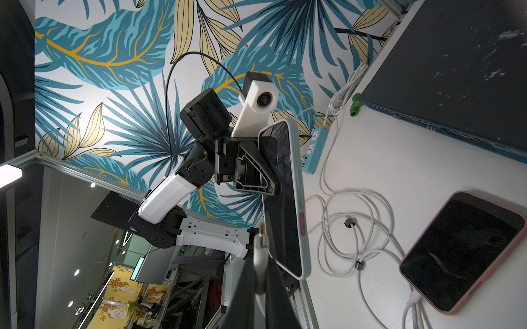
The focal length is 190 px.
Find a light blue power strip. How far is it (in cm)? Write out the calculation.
Location: (311, 158)
Endpoints: (306, 172), (322, 127)
Size in the image = sqrt((322 - 306)^2 + (172 - 127)^2) = 48 px
Physical size ≈ 16.1 cm
Distance = focal length * physical size / size in the image = 190 * 16.1 / 48 = 63.7 cm
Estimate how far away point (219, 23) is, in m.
0.571
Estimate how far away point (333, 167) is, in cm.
56.0
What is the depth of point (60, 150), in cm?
71.4
